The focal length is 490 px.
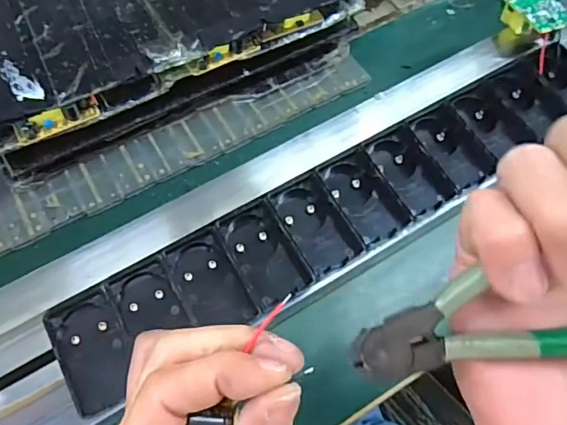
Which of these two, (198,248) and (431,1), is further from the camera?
(431,1)

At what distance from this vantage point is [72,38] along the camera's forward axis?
0.36m

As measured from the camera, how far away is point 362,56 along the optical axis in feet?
1.69

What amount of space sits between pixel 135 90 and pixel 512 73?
1.054ft

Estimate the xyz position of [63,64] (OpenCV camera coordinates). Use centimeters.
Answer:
(-16.8, -11.3, 35.4)

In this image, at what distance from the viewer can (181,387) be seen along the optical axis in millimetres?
179

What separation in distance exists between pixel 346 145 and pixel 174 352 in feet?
0.78

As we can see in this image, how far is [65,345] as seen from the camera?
319 millimetres

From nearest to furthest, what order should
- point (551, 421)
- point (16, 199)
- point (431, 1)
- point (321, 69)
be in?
point (551, 421)
point (16, 199)
point (321, 69)
point (431, 1)

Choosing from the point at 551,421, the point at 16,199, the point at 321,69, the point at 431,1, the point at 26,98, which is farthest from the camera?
the point at 431,1

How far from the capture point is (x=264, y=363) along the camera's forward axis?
183mm

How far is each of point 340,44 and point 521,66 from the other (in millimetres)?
162

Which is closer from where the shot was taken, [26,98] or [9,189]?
[26,98]

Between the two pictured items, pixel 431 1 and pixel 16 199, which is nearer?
pixel 16 199

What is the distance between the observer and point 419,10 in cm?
54.6

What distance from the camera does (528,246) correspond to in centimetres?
16.6

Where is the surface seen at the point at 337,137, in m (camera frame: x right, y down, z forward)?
(0.041, -0.060, 0.392)

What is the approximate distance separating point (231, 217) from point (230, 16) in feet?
0.54

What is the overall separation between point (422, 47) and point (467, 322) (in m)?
0.41

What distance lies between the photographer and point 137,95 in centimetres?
38.5

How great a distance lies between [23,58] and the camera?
0.35 meters

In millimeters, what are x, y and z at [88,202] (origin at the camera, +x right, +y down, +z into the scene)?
(-168, -9, 407)

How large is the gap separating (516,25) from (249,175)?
27.8cm
